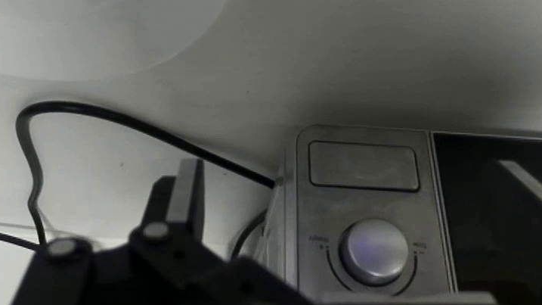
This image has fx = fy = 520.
> Which is closer to where the photo was taken from, the white plate seen at (x=65, y=25) or the grey microwave seen at (x=359, y=165)?
white plate
> Would you mind estimating how wide the silver round knob seen at (x=374, y=253) is in cm?
3.4
